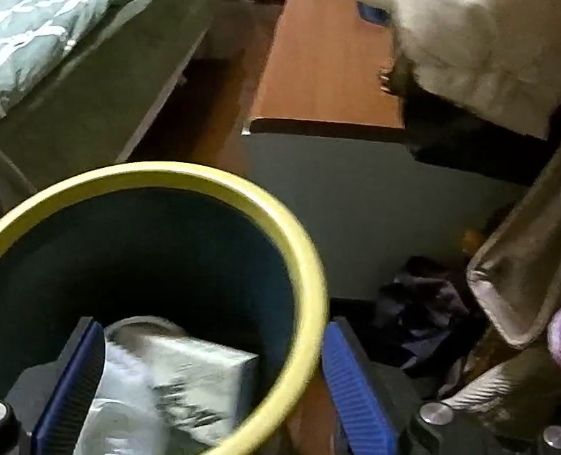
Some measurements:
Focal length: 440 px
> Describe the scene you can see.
A dark round container with a yellow rim is in the foreground, holding a pale boxy item and some clear or whitish items. Behind it are a piece of furniture with a brown top and grey side, and patterned pale green-blue fabric at the upper left. Dark and beige fabric items are on the right.
> Next: the point at (x=25, y=44) or the point at (x=546, y=73), which is closer to the camera?
the point at (x=546, y=73)
> Is the point at (x=440, y=296) further away from the camera than the point at (x=271, y=27)? Yes or no?
no
> If you measured from the camera, would the point at (x=166, y=27) or the pale box at pixel (x=202, y=379) be closer?
the pale box at pixel (x=202, y=379)
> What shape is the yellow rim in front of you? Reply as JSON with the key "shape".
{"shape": "round"}
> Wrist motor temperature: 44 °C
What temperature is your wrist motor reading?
44 °C
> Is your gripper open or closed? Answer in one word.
Open
